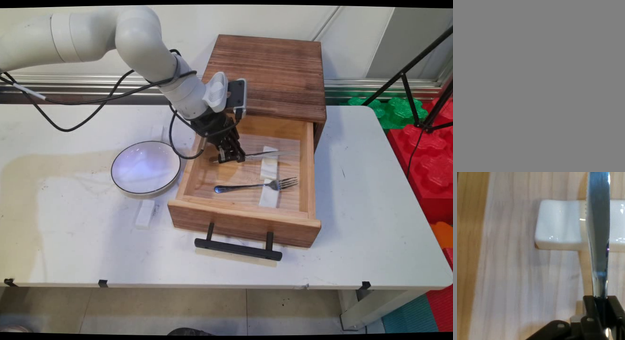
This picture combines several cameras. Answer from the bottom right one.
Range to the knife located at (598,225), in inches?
6.4
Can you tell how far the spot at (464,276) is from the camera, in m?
0.267
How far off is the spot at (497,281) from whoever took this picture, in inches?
10.2
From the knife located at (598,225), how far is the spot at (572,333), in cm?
6.7
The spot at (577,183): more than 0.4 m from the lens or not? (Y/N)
N
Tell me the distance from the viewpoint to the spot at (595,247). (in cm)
16.6
